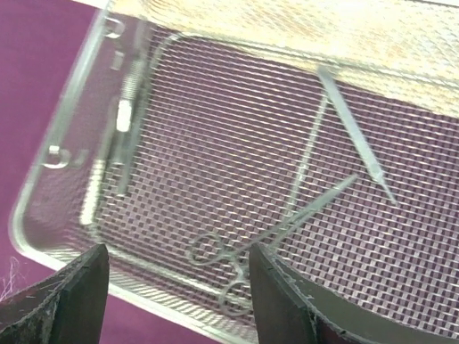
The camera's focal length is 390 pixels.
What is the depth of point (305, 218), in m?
0.292
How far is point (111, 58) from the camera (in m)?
0.319
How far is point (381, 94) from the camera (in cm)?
30.3
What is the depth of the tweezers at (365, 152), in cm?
31.4
